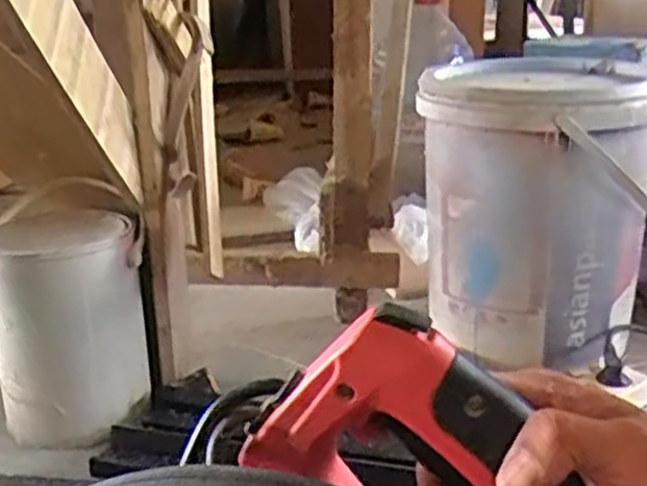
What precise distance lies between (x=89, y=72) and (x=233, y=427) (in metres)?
0.508

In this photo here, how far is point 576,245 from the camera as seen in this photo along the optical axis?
980 millimetres

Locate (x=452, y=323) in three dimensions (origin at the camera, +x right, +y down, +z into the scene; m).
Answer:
(0.165, 0.103, 1.074)

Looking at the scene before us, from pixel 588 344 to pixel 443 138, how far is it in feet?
1.013

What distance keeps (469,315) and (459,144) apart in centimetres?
21.6

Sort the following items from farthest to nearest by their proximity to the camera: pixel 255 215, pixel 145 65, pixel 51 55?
pixel 255 215, pixel 145 65, pixel 51 55

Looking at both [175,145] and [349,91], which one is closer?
[175,145]

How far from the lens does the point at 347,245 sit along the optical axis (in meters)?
1.157

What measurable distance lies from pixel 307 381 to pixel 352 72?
75.4 centimetres

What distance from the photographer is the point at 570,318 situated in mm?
1014

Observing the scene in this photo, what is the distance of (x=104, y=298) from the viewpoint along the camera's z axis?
89.9 centimetres

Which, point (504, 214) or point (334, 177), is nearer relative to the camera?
point (504, 214)

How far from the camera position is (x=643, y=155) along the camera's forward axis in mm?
978

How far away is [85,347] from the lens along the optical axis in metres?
0.900

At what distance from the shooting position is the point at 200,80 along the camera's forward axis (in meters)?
0.889

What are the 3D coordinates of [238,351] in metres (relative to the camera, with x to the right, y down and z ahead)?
(-0.108, 0.137, 1.053)

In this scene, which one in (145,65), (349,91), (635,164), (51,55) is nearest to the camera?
(51,55)

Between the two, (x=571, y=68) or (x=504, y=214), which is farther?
(x=571, y=68)

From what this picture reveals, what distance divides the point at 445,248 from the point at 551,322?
15.5 centimetres

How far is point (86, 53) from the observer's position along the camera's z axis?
2.535 ft

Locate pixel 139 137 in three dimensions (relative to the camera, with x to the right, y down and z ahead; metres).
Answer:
(-0.197, -0.113, 0.892)

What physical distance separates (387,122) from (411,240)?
0.317m

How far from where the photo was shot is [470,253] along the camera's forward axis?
102.6cm
